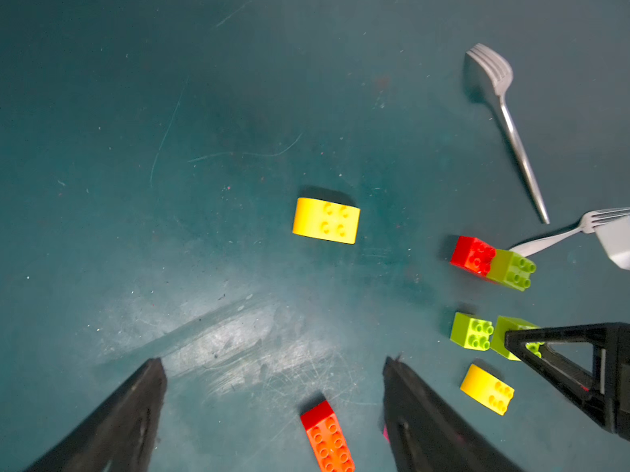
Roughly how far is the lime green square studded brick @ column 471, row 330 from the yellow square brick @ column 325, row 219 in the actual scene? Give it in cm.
21.1
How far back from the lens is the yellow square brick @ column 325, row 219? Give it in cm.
24.3
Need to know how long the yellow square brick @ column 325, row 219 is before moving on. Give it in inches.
2.3
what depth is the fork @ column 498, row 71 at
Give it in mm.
287
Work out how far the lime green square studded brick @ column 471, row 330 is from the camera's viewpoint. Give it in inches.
11.6
